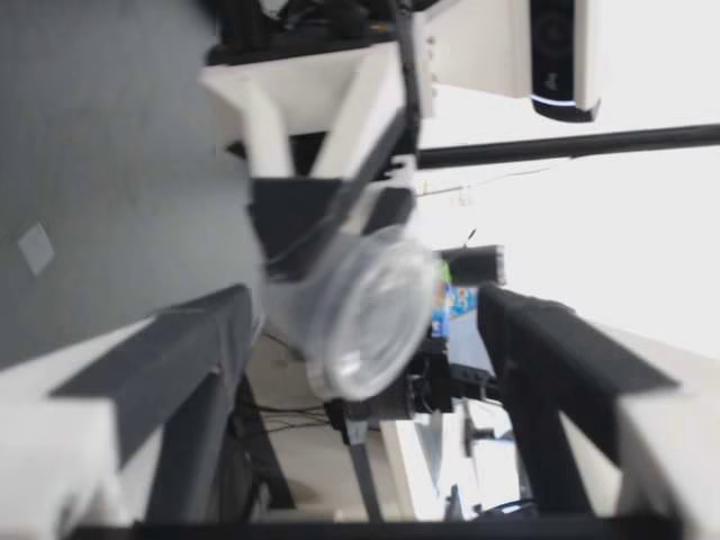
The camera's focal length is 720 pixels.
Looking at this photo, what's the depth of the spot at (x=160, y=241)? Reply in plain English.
Roughly 43.4 centimeters.
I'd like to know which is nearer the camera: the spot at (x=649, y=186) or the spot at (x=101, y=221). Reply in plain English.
The spot at (x=101, y=221) is in front.
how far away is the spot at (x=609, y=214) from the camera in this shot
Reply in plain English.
About 114.0 centimeters from the camera.
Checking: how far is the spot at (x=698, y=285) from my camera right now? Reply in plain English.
I'd estimate 118.4 centimeters.
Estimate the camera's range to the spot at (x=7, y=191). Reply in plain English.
Its depth is about 30.7 centimeters.
